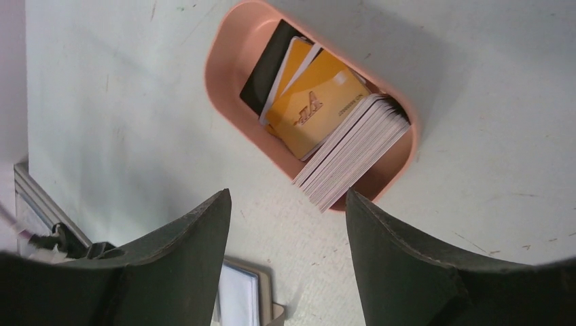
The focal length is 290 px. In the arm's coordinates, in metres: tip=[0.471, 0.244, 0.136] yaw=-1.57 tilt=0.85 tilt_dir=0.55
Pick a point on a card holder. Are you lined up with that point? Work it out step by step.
Card holder: at (248, 24)
Going straight down, the gripper lands at: (340, 169)
Offset right in the picture ≈ -0.101 m
Offset up in the picture ≈ 0.116 m
Picture right, in the arm's axes = (cos(yaw), sin(yaw)) = (cos(-1.57), sin(-1.57)) = (0.001, -1.000)
Picture up, in the arm's axes = (-sin(yaw), cos(yaw)) = (1.000, 0.001)
Move = offset right * picture right + offset up * picture up = -0.101 * (0.001, -1.000) + 0.116 * (1.000, 0.001) = (0.116, 0.101) m
Target = tip + move = (0.471, 0.244) + (0.116, 0.101) = (0.587, 0.345) m
Distance to move = sqrt(0.116^2 + 0.101^2) = 0.154 m
Lined up (within 0.02 m)? 0.154 >= 0.02, so no
